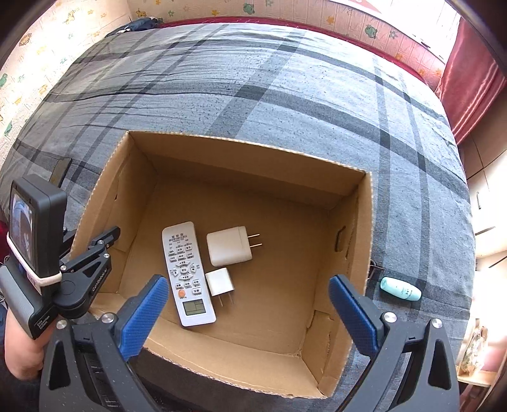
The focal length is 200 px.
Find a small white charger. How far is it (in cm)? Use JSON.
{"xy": [220, 281], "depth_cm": 22.2}
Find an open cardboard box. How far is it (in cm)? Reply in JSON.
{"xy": [364, 228], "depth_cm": 15.8}
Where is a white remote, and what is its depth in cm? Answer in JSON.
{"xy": [187, 272], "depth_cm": 23.1}
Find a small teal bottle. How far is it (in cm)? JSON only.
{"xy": [401, 288], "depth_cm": 21.4}
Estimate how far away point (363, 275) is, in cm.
13.8
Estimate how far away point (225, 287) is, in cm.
22.0
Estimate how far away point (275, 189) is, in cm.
24.6
